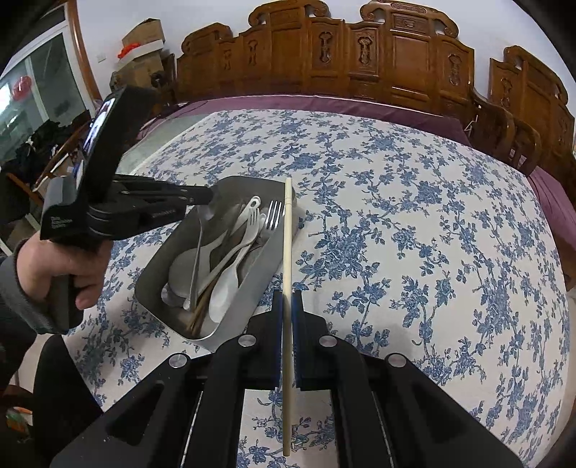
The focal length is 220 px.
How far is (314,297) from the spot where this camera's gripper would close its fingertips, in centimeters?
10.9

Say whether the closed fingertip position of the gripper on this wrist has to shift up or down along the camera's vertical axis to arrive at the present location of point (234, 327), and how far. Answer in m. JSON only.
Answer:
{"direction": "down", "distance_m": 0.044}

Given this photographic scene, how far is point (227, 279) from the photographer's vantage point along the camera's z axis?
236mm

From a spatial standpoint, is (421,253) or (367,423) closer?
(367,423)

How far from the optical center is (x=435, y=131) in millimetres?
684

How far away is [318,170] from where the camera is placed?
37.2cm

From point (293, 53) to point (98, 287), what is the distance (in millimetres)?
1412

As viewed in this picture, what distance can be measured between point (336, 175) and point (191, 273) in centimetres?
27.1

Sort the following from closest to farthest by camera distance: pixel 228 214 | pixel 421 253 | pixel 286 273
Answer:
pixel 286 273 < pixel 421 253 < pixel 228 214

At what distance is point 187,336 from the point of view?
0.703 feet

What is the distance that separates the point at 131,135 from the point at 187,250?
18.8 centimetres

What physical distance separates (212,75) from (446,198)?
5.589 feet

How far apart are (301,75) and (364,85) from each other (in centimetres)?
37.0

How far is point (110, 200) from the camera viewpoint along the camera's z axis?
11.2cm

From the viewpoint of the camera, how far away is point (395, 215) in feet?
0.941

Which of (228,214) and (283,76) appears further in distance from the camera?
(283,76)

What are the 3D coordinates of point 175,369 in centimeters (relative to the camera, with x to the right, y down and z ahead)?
(-3.8, 4.4, 6.0)

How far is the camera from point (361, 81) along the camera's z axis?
89.4cm

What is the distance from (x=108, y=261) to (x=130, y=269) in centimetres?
17.1

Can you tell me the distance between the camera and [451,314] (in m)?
0.190

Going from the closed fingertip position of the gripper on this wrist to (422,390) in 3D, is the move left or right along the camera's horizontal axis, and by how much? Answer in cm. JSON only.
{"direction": "right", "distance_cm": 4.2}

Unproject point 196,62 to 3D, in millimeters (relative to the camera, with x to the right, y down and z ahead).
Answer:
(-708, -1417, 1198)

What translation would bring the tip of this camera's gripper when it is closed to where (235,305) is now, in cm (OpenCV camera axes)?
(-4.6, 1.9, 5.9)

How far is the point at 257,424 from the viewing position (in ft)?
0.506

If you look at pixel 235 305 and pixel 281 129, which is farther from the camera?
pixel 281 129

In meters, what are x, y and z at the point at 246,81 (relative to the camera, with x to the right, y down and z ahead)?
(-0.267, -1.071, 1.174)

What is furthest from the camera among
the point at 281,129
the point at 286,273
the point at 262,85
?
the point at 262,85
